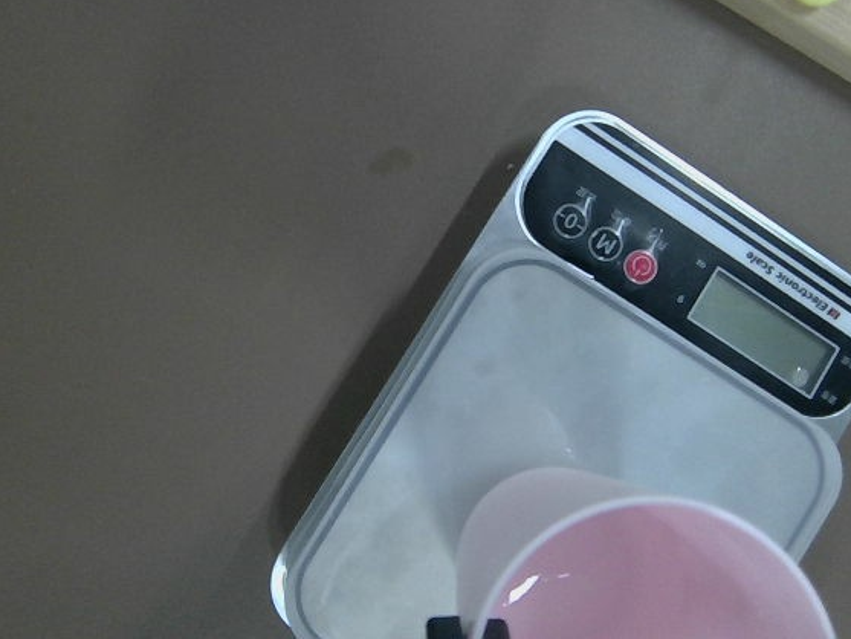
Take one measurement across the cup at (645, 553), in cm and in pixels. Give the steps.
Real span: about 9.1 cm
Opposite edges: (457, 553), (786, 553)
Span in the image = 786 - 457 = 329 px
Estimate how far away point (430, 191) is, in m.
0.258
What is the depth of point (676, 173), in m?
0.244
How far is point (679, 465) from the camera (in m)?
0.229
